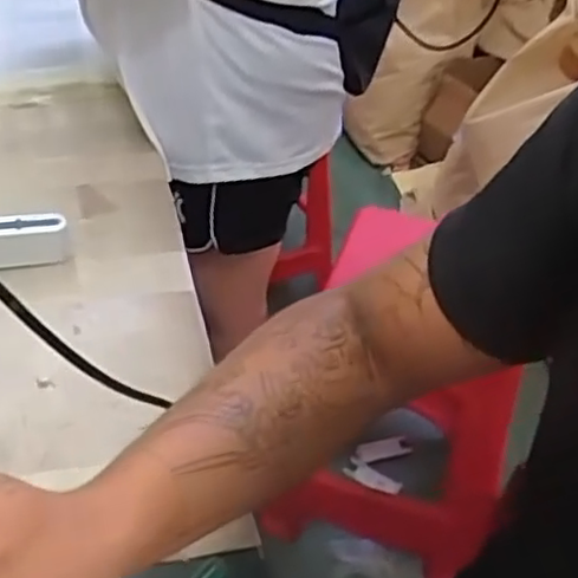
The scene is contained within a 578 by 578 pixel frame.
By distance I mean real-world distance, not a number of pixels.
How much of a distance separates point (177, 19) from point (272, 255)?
1.204ft

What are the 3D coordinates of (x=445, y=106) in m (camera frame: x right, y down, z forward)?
(0.426, -0.497, 2.165)

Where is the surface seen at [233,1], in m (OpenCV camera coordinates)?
(-0.054, -0.276, 0.755)

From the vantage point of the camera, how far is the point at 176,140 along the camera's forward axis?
2.655 feet

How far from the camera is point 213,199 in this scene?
854 millimetres

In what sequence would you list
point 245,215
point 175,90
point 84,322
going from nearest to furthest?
point 84,322
point 175,90
point 245,215

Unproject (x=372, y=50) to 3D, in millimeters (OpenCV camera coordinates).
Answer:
(98, -279, 924)

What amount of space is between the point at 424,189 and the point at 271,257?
112.1 cm

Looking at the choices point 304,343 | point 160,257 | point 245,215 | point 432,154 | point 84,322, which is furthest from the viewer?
point 432,154

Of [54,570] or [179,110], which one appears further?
[179,110]

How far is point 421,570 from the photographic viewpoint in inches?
49.84

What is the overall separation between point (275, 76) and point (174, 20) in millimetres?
118

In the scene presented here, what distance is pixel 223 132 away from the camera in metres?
0.82

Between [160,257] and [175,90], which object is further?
[175,90]

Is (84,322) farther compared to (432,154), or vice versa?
(432,154)

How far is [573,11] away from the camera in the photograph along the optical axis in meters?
1.76

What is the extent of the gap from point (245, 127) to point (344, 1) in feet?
0.55

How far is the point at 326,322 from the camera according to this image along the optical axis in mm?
439

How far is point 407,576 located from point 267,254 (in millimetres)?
604

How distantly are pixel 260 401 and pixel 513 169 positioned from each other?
0.17m

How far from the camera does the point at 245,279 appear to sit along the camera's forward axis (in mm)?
1060

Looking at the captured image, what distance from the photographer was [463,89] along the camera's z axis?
7.016 ft

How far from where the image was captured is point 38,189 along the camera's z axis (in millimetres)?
744
